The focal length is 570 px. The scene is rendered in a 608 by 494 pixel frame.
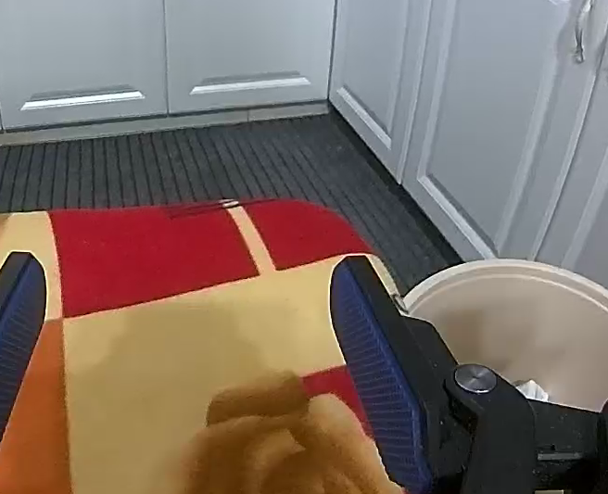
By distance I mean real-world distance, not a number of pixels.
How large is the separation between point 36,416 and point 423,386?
24.6 centimetres

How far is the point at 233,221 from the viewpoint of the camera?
1.346 ft

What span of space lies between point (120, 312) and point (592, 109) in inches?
27.13

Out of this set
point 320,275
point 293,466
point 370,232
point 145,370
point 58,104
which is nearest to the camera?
point 293,466

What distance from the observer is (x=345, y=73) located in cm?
150.7

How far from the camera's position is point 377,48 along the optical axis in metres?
1.304

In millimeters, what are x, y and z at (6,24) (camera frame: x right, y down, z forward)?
(-720, -531, 1178)

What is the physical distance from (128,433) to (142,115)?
1327 mm

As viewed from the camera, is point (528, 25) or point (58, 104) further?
point (58, 104)

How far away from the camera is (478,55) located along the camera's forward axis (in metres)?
0.949

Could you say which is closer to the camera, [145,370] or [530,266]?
[145,370]

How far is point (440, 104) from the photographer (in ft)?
3.627

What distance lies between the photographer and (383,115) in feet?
4.409

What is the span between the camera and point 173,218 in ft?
1.341

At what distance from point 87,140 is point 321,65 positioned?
2.266 ft

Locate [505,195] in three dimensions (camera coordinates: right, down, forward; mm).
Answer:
(358, -77, 965)

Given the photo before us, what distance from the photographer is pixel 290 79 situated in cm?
156.0

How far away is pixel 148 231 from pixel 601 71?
0.641m

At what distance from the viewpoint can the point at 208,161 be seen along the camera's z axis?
1.423 metres

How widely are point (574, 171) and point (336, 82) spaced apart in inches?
35.62

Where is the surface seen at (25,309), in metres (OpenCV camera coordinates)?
(-0.051, 0.013, 0.098)

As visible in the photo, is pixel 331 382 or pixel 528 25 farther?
pixel 528 25

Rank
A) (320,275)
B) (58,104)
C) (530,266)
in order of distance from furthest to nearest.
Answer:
(58,104)
(530,266)
(320,275)
